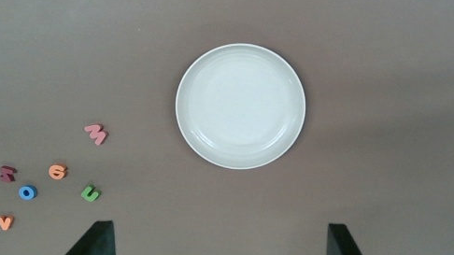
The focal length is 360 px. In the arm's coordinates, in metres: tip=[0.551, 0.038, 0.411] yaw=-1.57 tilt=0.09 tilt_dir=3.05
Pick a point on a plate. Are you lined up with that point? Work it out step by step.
Plate: pixel (240, 101)
Where the gripper would land: (240, 86)
Offset right in the image ≈ 0.000 m
Offset up in the image ≈ -0.025 m
Image right, in the arm's axes = (cos(yaw), sin(yaw)) = (cos(-1.57), sin(-1.57)) = (0.001, -1.000)
Image up, in the arm's axes = (-sin(yaw), cos(yaw)) = (1.000, 0.001)
Move = offset right × image right + offset up × image up = 0.000 × (0.001, -1.000) + (-0.025) × (1.000, 0.001) = (-0.025, 0.000) m
Goal = tip + move = (0.551, 0.038) + (-0.025, 0.000) = (0.526, 0.038) m
Length of the move = √((-0.025)² + 0.000²) = 0.025 m
Lined up (within 0.02 m)? 0.025 ≥ 0.02, so no
